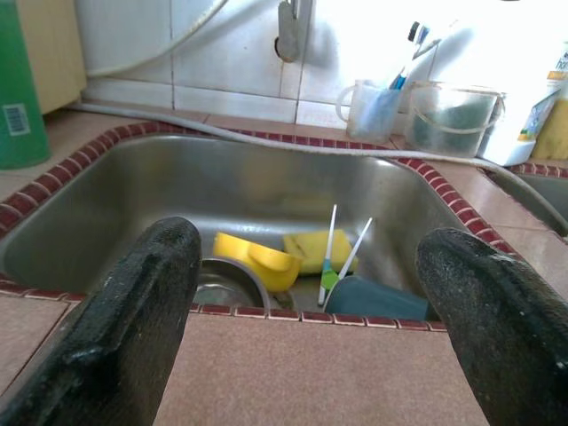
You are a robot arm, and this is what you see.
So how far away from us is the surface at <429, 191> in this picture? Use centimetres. ~43.9 cm.
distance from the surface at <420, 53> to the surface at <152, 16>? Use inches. ~14.3 in.
